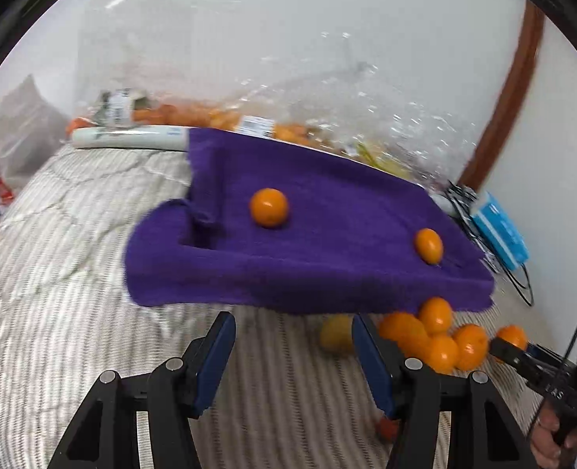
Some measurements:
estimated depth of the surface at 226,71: 312 mm
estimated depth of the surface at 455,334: 160 mm
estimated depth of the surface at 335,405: 113 mm
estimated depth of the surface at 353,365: 138 mm
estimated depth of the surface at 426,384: 55 mm
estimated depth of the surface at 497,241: 343 mm
